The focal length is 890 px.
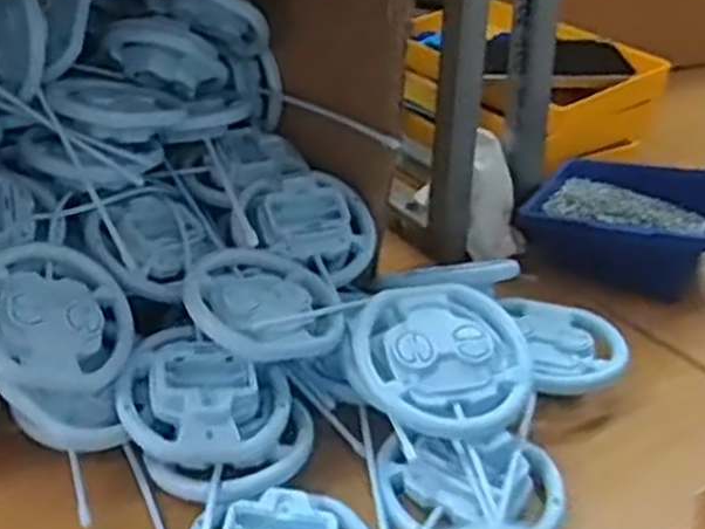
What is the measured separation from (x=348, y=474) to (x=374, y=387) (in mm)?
57

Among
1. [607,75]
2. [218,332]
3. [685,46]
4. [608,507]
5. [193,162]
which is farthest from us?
[685,46]

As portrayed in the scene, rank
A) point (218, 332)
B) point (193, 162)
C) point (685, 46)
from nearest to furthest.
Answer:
point (218, 332) < point (193, 162) < point (685, 46)

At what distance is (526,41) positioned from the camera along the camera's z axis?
2.242 ft

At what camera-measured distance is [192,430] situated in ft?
1.727

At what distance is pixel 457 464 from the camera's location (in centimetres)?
53.9

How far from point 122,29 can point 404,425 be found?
0.361 metres

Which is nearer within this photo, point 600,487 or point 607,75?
point 600,487

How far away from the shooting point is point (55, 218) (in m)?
0.599

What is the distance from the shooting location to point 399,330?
56.3 cm

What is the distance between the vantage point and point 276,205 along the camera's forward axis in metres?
0.642

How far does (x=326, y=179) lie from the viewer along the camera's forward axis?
0.676 meters

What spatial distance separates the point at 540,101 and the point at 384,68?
145mm

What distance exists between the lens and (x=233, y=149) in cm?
69.7

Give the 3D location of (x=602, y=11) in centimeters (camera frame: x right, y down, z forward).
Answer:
(29.3, -30.3, 108.5)

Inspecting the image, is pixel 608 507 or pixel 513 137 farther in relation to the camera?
pixel 513 137

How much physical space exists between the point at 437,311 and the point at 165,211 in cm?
20.5

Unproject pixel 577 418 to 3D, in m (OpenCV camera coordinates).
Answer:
(0.145, 0.098, 0.640)

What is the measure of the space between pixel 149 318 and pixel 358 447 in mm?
175

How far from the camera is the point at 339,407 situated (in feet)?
1.931

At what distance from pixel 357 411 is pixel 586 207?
0.275m

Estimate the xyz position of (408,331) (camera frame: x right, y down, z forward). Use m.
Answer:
(0.031, 0.039, 0.558)

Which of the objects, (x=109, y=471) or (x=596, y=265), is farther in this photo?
(x=596, y=265)
